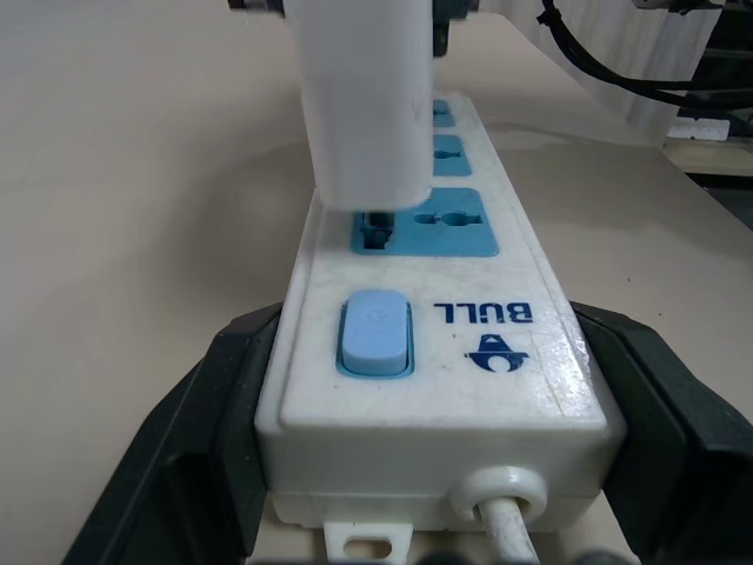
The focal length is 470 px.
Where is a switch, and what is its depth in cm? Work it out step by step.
Pixel: (377, 332)
Edges: (343, 332), (407, 333)
Size in the image = sqrt((407 - 343)**2 + (333 - 332)**2) = 64 px
True size ~ 1.1 cm
Distance from the camera = focal length * true size / size in the image = 470 * 1.1 / 64 = 8.1 cm
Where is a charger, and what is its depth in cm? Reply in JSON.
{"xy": [359, 106], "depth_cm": 6.7}
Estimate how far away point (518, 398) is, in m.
0.07
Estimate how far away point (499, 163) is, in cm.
14.4
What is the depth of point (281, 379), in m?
0.08
